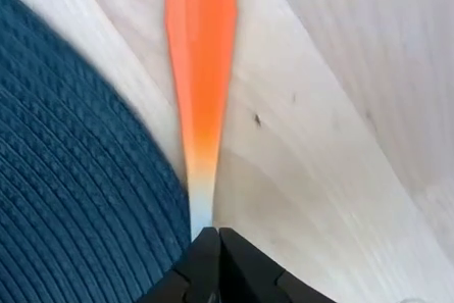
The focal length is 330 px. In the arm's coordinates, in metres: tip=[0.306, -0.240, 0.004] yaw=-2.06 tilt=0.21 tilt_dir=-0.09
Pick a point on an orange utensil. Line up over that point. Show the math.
Orange utensil: at (201, 19)
Going straight down, the gripper lands at: (213, 229)
Error right in the image ~ -0.004 m
Error up in the image ~ 0.074 m
Image right, in the arm's axes = (cos(yaw), sin(yaw)) = (cos(-2.06), sin(-2.06)) = (-0.470, -0.883)
Image up, in the arm's axes = (-sin(yaw), cos(yaw)) = (0.883, -0.470)
Move = error right * image right + error up * image up = -0.004 * (-0.470, -0.883) + 0.074 * (0.883, -0.470) = (0.067, -0.031) m
New position = tip + move = (0.306, -0.240) + (0.067, -0.031) = (0.373, -0.271) m
Distance to move = sqrt(0.067**2 + (-0.031)**2) = 0.074 m
Lined up to begin with (within 0.02 m)? 0.074 >= 0.02, so no
